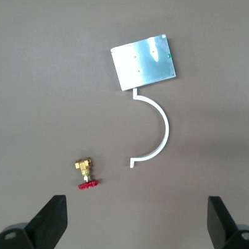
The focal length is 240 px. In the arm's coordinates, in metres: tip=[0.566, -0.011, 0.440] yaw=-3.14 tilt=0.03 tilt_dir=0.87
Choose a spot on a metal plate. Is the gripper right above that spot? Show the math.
Metal plate: at (143, 60)
Spot straight below the gripper: (151, 124)
Error right in the picture ≈ -0.015 m
Error up in the picture ≈ 0.153 m
Picture right, in the arm's axes = (cos(yaw), sin(yaw)) = (cos(-3.14), sin(-3.14)) = (-1.000, -0.002)
Picture up, in the arm's axes = (-sin(yaw), cos(yaw)) = (0.002, -1.000)
Move = error right × picture right + error up × picture up = -0.015 × (-1.000, -0.002) + 0.153 × (0.002, -1.000) = (0.015, -0.153) m
Goal = tip + move = (0.566, -0.011) + (0.015, -0.153) = (0.581, -0.164) m
Distance to move = √(0.015² + (-0.153)²) = 0.154 m
Lined up (within 0.02 m)? 0.154 ≥ 0.02, so no
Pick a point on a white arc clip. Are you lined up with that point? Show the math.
White arc clip: at (167, 130)
Spot straight below the gripper: (151, 124)
Error right in the picture ≈ 0.039 m
Error up in the picture ≈ -0.011 m
Picture right, in the arm's axes = (cos(yaw), sin(yaw)) = (cos(-3.14), sin(-3.14)) = (-1.000, -0.002)
Picture up, in the arm's axes = (-sin(yaw), cos(yaw)) = (0.002, -1.000)
Move = error right × picture right + error up × picture up = 0.039 × (-1.000, -0.002) + (-0.011) × (0.002, -1.000) = (-0.039, 0.011) m
Goal = tip + move = (0.566, -0.011) + (-0.039, 0.011) = (0.527, 0.000) m
Distance to move = √((-0.039)² + 0.011²) = 0.041 m
Lined up (within 0.02 m)? 0.041 ≥ 0.02, so no
